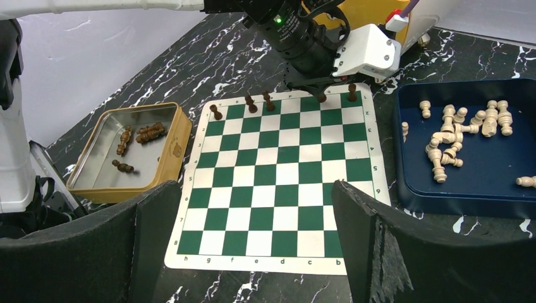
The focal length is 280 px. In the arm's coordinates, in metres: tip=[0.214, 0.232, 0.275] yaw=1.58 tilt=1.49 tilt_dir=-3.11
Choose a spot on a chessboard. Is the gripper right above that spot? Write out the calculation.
Chessboard: at (270, 158)
Where the gripper would land: (312, 278)
Error right in the image ≈ -0.050 m
Error up in the image ≈ 0.193 m
Image right, in the arm's axes = (cos(yaw), sin(yaw)) = (cos(1.58), sin(1.58)) = (-0.009, 1.000)
Image up, in the arm's axes = (-sin(yaw), cos(yaw)) = (-1.000, -0.009)
Move = error right × image right + error up × image up = -0.050 × (-0.009, 1.000) + 0.193 × (-1.000, -0.009) = (-0.193, -0.052) m
Goal = tip + move = (0.214, 0.232) + (-0.193, -0.052) = (0.021, 0.180) m
Length of the move = √((-0.193)² + (-0.052)²) = 0.200 m
Lined up (within 0.02 m)? 0.200 ≥ 0.02, so no
